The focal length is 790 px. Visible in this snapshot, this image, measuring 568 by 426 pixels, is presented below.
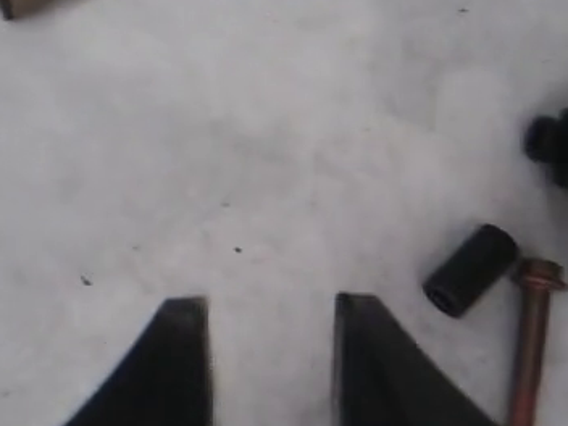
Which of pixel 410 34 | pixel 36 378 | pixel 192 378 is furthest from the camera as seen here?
pixel 410 34

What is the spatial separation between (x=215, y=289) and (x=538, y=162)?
13.8cm

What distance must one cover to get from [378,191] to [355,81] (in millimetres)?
43

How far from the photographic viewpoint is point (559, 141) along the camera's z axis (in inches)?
11.73

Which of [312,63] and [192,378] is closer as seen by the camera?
[192,378]

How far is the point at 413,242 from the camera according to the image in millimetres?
295

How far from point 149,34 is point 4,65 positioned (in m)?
0.05

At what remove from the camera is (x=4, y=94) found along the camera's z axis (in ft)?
0.87

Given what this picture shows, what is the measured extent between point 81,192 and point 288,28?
0.10m

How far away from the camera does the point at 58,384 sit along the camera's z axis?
0.838 ft

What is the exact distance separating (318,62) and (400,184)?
0.06 meters

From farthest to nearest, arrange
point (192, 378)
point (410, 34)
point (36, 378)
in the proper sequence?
point (410, 34), point (36, 378), point (192, 378)

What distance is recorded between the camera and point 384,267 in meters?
0.29

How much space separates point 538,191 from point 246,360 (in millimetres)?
133

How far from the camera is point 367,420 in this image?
94 mm

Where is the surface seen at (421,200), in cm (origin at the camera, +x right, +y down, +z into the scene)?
(5.1, -0.5, 29.9)

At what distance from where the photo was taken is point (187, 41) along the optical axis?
0.936 ft

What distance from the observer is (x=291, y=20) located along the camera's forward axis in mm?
297

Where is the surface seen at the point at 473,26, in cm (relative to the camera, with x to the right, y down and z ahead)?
(7.8, -7.6, 32.4)

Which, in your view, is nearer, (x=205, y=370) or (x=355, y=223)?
(x=205, y=370)

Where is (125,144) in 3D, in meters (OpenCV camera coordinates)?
(-0.055, -0.024, 0.273)

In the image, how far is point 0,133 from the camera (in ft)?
0.86

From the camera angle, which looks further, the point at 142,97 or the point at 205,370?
the point at 142,97
